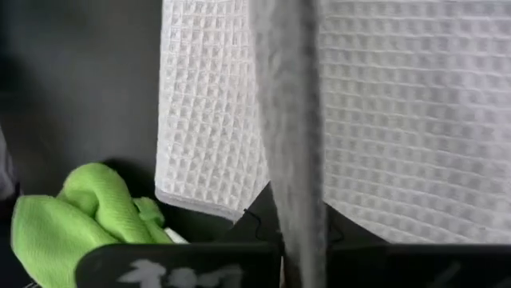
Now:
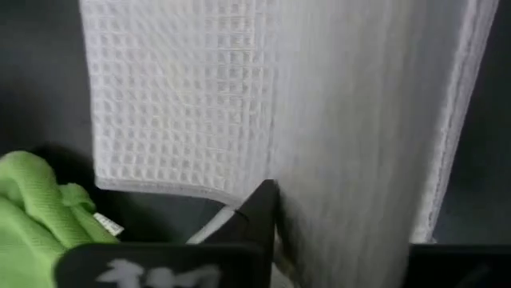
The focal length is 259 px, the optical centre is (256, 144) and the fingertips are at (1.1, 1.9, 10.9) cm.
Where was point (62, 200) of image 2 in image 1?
[139, 214]
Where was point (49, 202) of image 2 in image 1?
[127, 215]
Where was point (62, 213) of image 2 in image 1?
[139, 227]
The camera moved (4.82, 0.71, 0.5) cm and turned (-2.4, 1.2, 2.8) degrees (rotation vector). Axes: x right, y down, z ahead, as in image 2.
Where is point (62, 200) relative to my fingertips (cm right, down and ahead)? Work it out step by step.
Match in image 1: (139, 214)
Lens distortion: small
Without the rotation = (139, 214) rotated by (2.4, -1.2, -2.8) degrees = (137, 209)
Shift in x = 137 - 62 = 75 px
Pixels from centre = 137 - 256 = -119 px
Depth = (focal length * move right - pixels from centre * move ahead) / shift = (259 * 4.82 - (-119) * 0.5) / 75 = (1248.38 - (-59.5)) / 75 = 1307.88 / 75 = 17.4 cm
Right of the camera = (x - centre x) * depth / focal length = (62 - 256) * 17.4 / 259 = -13.0 cm
Down from the camera = (y - centre y) * depth / focal length = (200 - 144) * 17.4 / 259 = 3.8 cm
From the fingertips = (right, down, depth) - fingertips = (-13.0, 3.8, 17.4) - (1.1, 1.9, 10.9) = (-14.1, 1.9, 6.5) cm
Would closing now pinch that exact spot? no
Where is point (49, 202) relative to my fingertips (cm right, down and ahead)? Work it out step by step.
Match in image 1: (127, 215)
Lens distortion: small
Without the rotation = (127, 215) rotated by (2.4, -1.2, -2.8) degrees = (125, 210)
Shift in x = 125 - 49 = 76 px
Pixels from centre = 125 - 256 = -131 px
Depth = (focal length * move right - pixels from centre * move ahead) / shift = (259 * 4.82 - (-131) * 0.5) / 76 = (1248.38 - (-65.5)) / 76 = 1313.88 / 76 = 17.3 cm
Right of the camera = (x - centre x) * depth / focal length = (49 - 256) * 17.3 / 259 = -13.8 cm
Down from the camera = (y - centre y) * depth / focal length = (202 - 144) * 17.3 / 259 = 3.9 cm
From the fingertips = (right, down, depth) - fingertips = (-13.8, 3.9, 17.3) - (1.1, 1.9, 10.9) = (-14.9, 2.0, 6.4) cm
Would closing now pinch that exact spot? no
